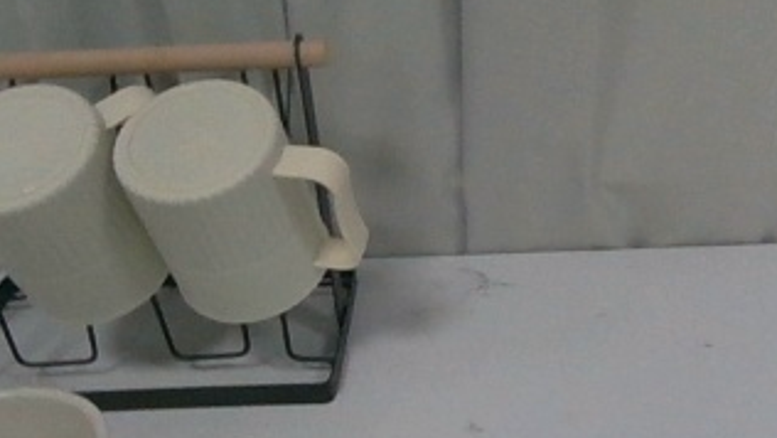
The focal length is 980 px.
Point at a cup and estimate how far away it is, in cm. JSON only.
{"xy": [210, 173], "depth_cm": 42.9}
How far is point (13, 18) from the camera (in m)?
0.547
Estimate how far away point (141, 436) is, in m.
0.508
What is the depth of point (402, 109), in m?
0.581
